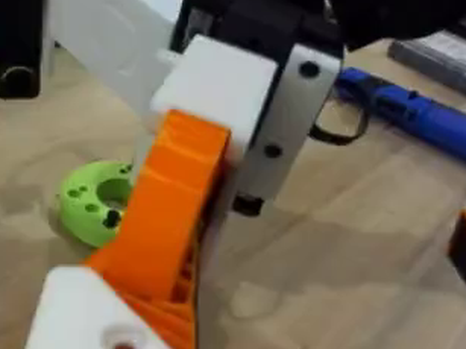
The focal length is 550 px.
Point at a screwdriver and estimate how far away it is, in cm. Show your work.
Position in the image: (445, 126)
Endpoints: (424, 140), (439, 105)
Size in pixels = sqrt((439 - 424)**2 + (140 - 105)**2) = 38 px
Real size ~ 4.1 cm
Distance from the camera = focal length * real size / size in pixels = 550 * 4.1 / 38 = 59.3 cm
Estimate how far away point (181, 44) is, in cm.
22.3
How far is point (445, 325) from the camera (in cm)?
40.7
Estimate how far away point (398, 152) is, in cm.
60.0
